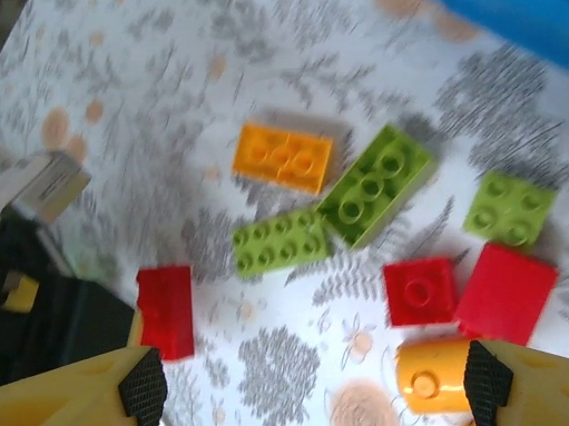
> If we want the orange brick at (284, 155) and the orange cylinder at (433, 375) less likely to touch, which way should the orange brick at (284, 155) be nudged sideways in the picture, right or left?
left
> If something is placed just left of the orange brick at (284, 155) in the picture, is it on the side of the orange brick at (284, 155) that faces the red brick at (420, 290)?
no
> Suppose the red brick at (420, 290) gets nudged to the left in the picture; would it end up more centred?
yes
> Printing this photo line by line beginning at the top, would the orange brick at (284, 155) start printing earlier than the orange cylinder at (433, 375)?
yes
